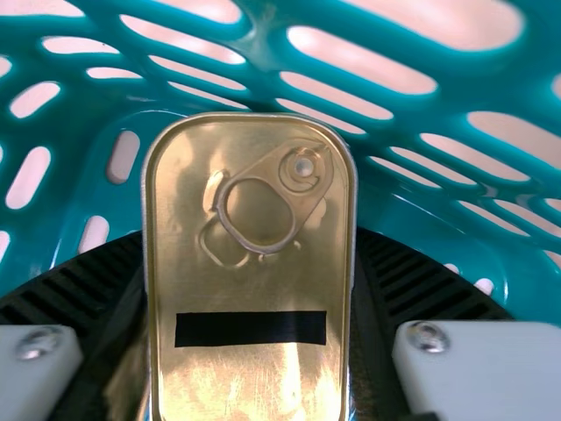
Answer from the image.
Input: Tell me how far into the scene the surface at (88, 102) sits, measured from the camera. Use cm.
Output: 11.5cm
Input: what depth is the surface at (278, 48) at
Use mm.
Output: 61mm
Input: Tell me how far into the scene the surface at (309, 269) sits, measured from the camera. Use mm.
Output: 94mm
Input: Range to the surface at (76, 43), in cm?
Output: 8.2cm
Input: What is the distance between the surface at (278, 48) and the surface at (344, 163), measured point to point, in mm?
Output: 40mm
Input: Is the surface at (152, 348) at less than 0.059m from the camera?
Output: no
